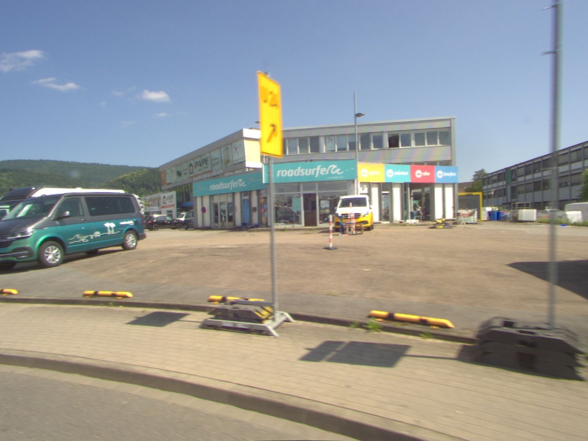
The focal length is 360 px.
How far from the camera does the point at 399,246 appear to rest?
10.7 metres

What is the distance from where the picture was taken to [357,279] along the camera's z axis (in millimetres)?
6668

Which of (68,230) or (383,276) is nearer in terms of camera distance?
(383,276)

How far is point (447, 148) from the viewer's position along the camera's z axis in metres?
39.9

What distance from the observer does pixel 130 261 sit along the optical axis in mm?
9474

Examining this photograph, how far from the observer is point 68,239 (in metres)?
10.0

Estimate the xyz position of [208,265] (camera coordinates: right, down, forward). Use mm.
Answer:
(-1988, 999, 8373)

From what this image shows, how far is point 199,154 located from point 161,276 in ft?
155

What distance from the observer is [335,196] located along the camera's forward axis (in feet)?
96.2

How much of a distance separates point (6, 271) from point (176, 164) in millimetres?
52354

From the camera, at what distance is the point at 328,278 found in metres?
6.90

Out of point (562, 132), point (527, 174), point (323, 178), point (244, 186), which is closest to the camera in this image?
point (562, 132)

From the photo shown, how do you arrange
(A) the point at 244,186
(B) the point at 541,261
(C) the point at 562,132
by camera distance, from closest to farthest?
(C) the point at 562,132
(B) the point at 541,261
(A) the point at 244,186

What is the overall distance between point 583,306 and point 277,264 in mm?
5565

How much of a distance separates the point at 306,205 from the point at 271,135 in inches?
1022

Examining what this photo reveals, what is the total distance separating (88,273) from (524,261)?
10007 mm

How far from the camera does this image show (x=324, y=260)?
8566 millimetres

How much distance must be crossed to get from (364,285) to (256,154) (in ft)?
125

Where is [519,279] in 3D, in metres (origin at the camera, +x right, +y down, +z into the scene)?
(4.02, 1.01, 6.37)

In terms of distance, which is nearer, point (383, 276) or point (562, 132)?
point (562, 132)

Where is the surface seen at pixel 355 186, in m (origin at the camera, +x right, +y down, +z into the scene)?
(4.44, -2.35, 26.09)

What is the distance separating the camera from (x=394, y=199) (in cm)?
2772
